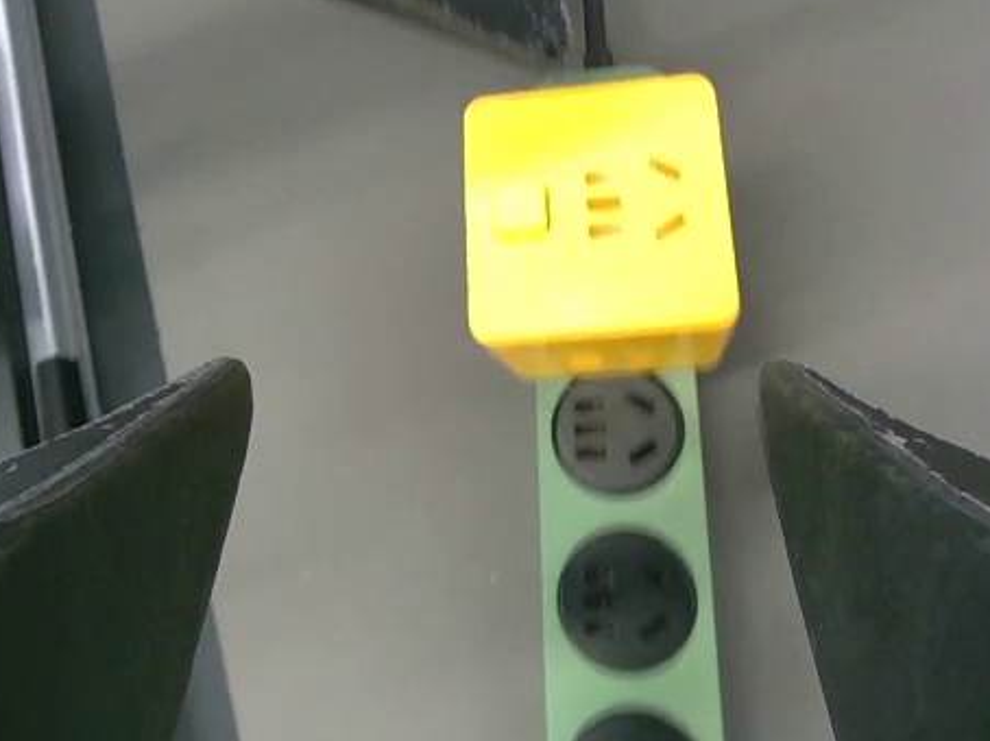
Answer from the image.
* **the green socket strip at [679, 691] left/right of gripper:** right
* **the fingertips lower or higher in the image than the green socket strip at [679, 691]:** higher
